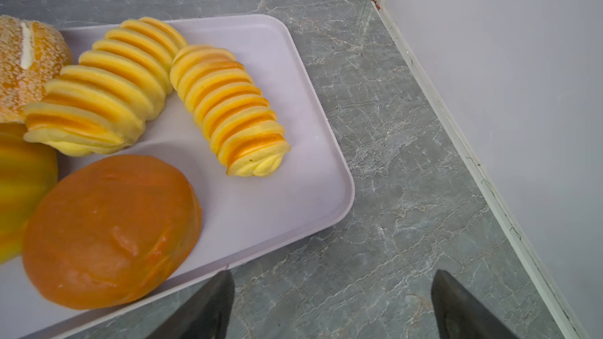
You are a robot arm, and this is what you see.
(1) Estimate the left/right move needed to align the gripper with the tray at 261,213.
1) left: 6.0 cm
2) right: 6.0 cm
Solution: 1
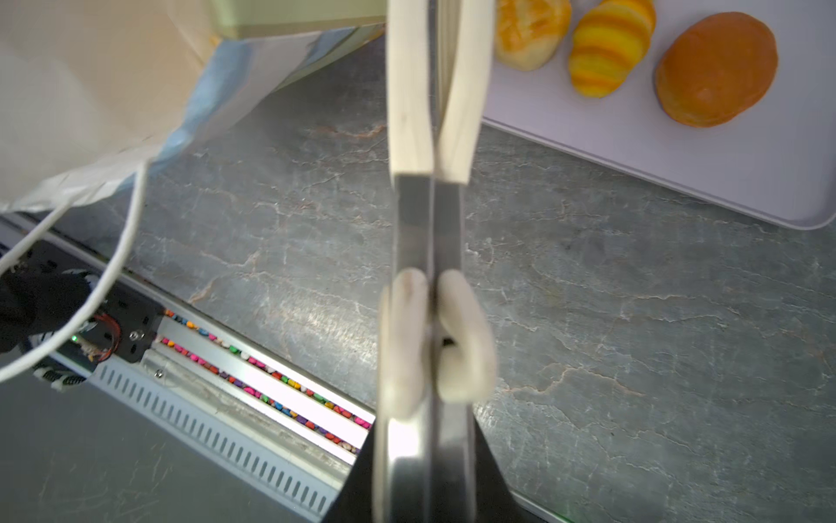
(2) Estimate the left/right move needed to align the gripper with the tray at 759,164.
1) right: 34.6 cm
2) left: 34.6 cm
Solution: 1
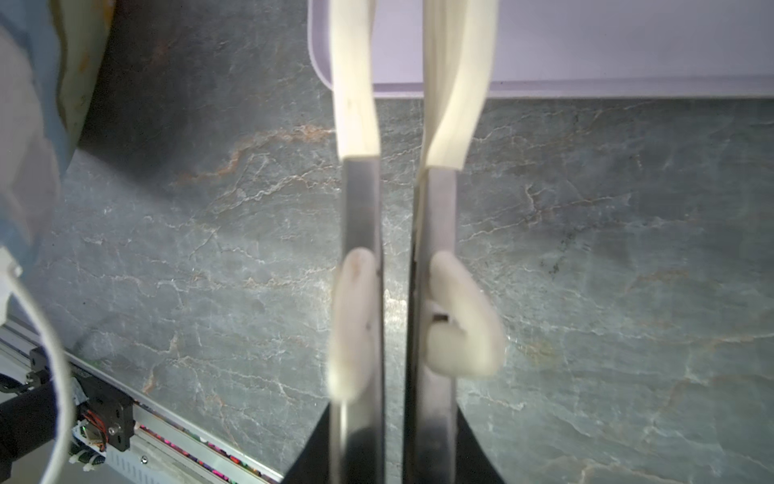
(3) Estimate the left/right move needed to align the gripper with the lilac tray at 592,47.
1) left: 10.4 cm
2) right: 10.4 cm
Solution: 2
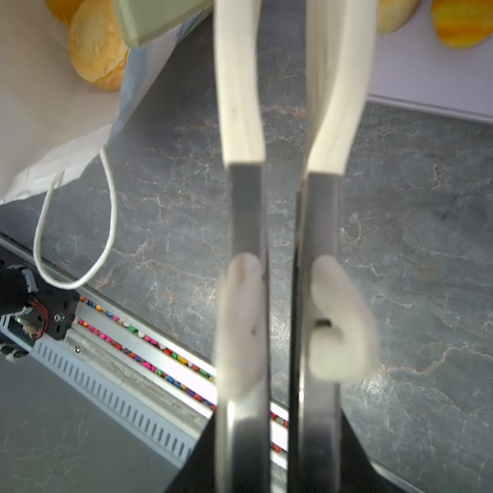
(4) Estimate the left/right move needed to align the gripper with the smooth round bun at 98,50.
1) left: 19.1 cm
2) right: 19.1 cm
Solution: 1
